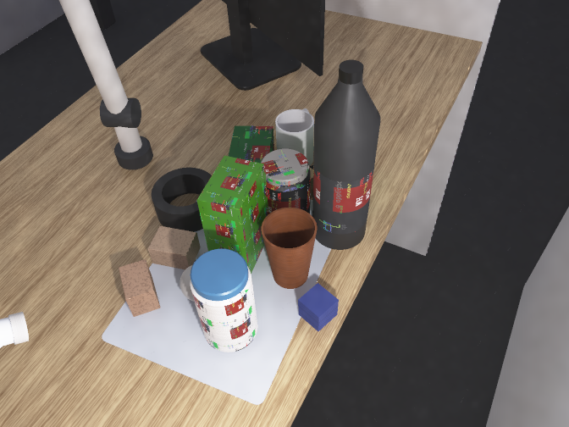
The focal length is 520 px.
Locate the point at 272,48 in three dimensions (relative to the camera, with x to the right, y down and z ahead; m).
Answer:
(-0.029, -0.394, 1.242)

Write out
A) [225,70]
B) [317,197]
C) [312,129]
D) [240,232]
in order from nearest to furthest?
[240,232] < [317,197] < [312,129] < [225,70]

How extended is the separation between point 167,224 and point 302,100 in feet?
1.411

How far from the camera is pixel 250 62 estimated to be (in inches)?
47.44

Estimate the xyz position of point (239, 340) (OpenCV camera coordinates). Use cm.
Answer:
(-6.2, 17.2, 70.5)

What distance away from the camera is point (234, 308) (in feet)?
2.119

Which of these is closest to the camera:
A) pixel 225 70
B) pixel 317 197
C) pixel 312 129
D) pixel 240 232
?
pixel 240 232

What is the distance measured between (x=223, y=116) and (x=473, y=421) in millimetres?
1095

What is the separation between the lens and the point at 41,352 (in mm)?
736

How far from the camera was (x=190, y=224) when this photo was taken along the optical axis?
2.836 ft

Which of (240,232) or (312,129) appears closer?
(240,232)

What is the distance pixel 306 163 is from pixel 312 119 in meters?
0.157

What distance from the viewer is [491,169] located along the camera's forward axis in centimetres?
214.6

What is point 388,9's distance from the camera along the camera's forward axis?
1.299 m

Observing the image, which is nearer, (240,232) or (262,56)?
(240,232)

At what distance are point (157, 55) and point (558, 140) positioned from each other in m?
1.774

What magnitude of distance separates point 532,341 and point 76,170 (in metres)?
1.101

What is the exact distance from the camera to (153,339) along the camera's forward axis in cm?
74.6

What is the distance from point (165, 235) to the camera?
2.702ft

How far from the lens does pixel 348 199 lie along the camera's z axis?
2.484ft

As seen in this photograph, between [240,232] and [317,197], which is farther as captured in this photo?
[317,197]

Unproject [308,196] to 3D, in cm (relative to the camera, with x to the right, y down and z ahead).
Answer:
(3.9, -2.6, 83.3)

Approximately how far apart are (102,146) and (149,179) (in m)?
0.148
